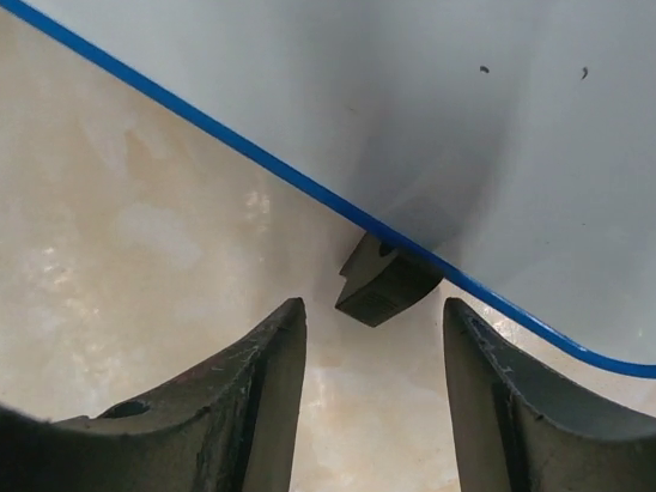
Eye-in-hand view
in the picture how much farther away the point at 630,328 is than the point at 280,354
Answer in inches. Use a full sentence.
The camera's distance to the point at 630,328 is greater than its distance to the point at 280,354 by 2.1 in.
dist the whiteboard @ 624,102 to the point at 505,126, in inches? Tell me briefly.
Straight-line distance, the whiteboard @ 624,102 to the point at 505,126: 1.3 in.
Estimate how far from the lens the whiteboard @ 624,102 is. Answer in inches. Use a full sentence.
The camera sees the whiteboard @ 624,102 at a depth of 5.3 in.
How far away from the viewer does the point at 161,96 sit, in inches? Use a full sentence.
By my estimate, the point at 161,96 is 6.0 in from the camera.
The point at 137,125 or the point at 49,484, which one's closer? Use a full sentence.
Depth-wise, of the point at 49,484 and the point at 137,125, the nearer is the point at 49,484.
